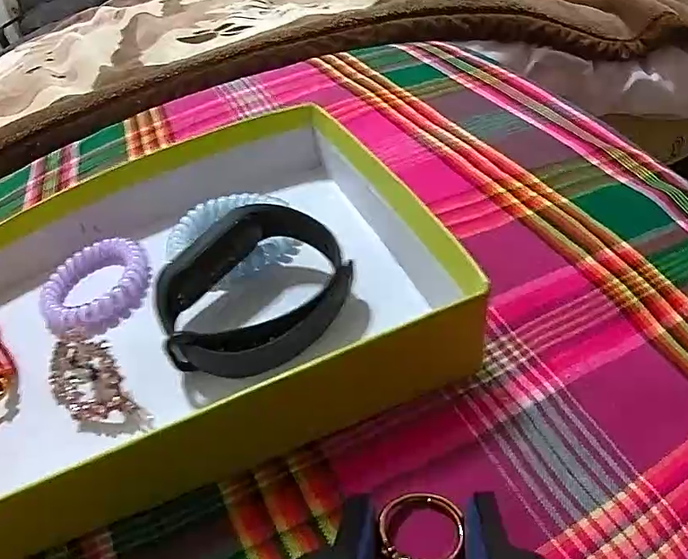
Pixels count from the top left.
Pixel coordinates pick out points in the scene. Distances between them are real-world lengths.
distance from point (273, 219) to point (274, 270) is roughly 2 cm
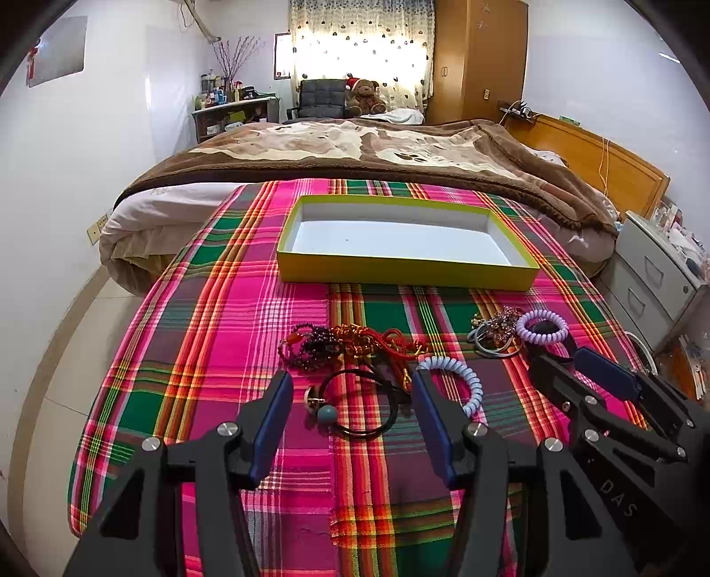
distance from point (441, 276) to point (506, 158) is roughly 137 cm
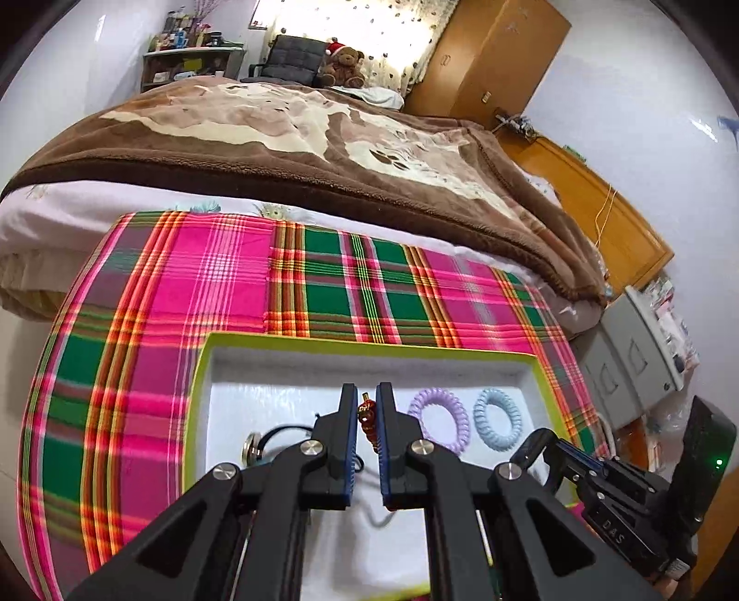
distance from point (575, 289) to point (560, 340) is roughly 45 cm
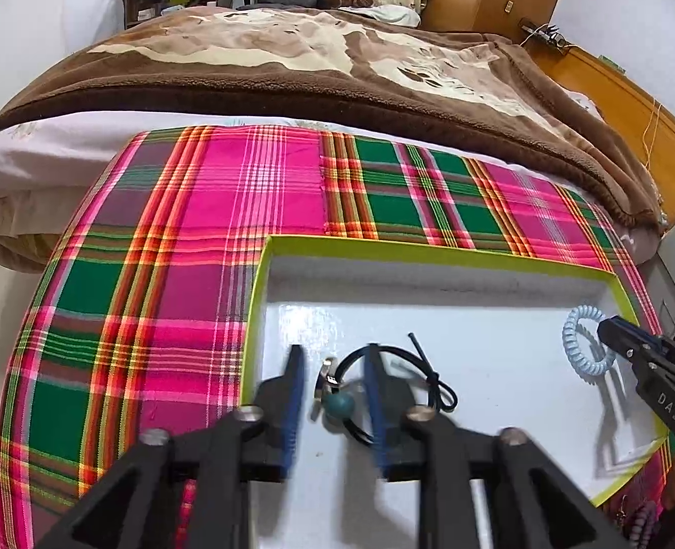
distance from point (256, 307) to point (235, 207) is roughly 9 cm
